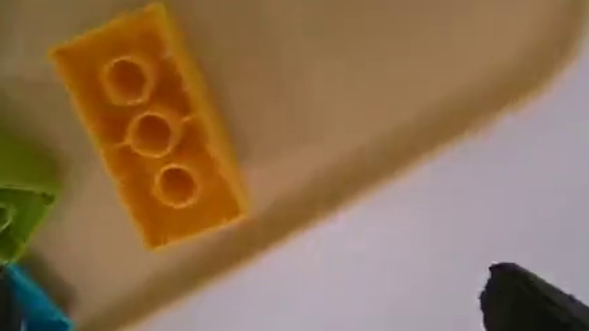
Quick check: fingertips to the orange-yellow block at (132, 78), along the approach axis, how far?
2 in

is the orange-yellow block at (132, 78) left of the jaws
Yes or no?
Yes

